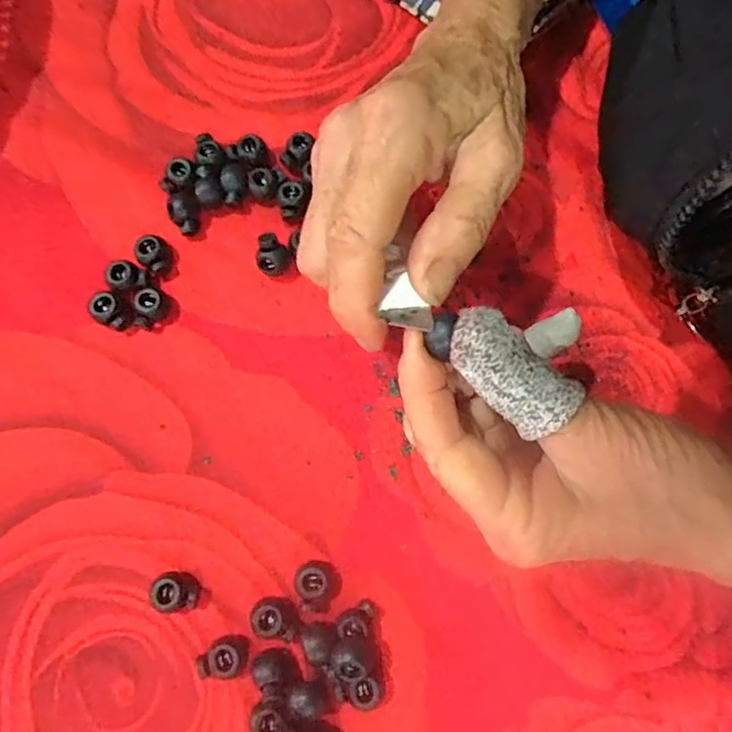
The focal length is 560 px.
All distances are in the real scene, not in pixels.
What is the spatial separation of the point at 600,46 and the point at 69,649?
37.3 cm

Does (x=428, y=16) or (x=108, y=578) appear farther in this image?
(x=428, y=16)

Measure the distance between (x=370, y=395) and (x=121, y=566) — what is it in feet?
0.424

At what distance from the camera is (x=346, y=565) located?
0.773 feet

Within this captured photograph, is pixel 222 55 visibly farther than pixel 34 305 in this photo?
Yes

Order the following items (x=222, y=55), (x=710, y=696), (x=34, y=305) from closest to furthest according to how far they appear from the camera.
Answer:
(x=710, y=696) → (x=34, y=305) → (x=222, y=55)

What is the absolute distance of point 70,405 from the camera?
0.818 feet

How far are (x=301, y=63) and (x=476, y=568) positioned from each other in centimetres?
26.1

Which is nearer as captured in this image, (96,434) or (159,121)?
(96,434)

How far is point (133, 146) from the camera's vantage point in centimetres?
28.0

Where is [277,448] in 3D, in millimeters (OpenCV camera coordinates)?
(-39, 37, 249)

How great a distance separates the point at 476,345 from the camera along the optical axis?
0.174m

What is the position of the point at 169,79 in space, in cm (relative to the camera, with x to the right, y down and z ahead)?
(-10.2, -14.9, 28.9)

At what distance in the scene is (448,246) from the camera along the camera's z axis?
0.180m

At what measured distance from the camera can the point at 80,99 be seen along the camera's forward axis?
0.283 m

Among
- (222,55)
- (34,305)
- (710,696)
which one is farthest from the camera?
(222,55)

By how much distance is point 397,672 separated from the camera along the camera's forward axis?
225 millimetres

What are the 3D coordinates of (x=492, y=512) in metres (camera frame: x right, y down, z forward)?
(0.041, 0.048, 0.181)

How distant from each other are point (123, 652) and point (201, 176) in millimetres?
211

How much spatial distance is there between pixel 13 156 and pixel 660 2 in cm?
33.2

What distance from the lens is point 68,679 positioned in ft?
0.732

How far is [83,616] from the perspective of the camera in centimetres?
23.0

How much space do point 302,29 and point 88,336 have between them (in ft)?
0.637
